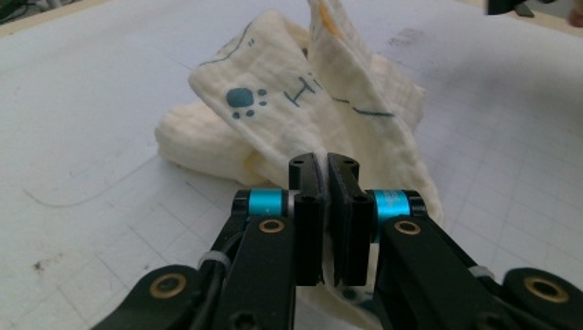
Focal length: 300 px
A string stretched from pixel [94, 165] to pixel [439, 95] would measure 0.265 m.
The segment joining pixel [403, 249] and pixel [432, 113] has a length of 0.203 m.
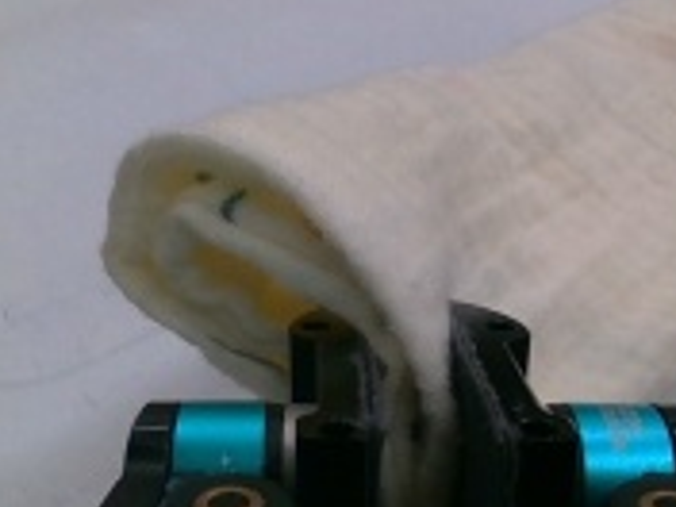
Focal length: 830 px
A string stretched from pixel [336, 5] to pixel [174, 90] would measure 0.107 m.
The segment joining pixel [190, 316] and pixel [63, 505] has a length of 0.090 m.
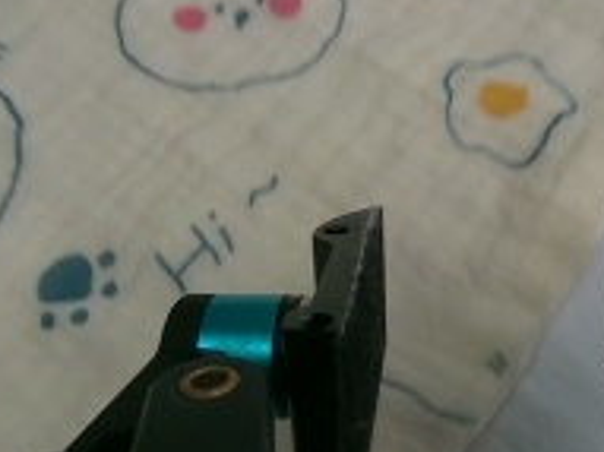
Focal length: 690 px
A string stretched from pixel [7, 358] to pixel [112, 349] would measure 0.017 m.
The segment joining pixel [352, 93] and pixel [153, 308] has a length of 0.059 m.
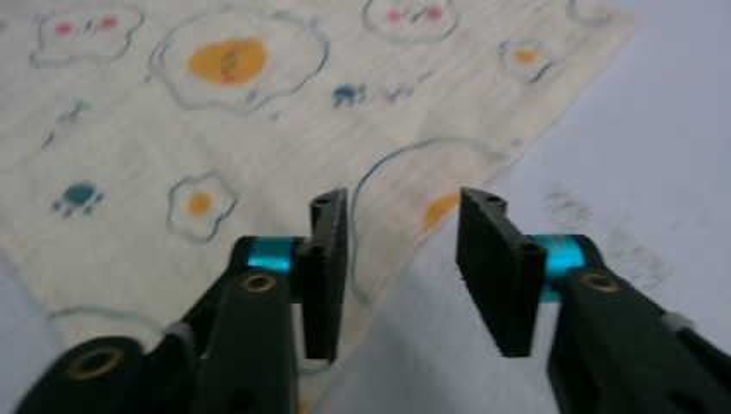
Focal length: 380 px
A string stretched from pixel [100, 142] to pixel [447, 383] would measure 0.168 m.
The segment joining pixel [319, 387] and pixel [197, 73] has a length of 0.153 m.
